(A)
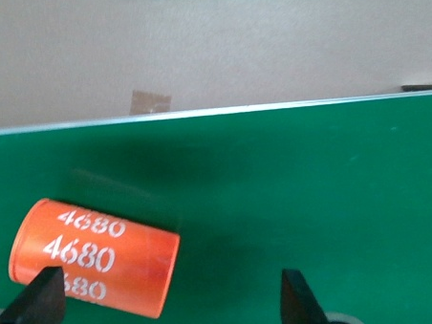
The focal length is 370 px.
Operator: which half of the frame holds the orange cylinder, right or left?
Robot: left
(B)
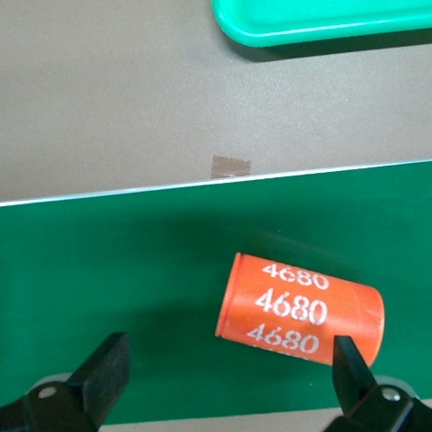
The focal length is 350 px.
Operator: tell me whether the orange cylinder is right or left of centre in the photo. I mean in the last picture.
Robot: right
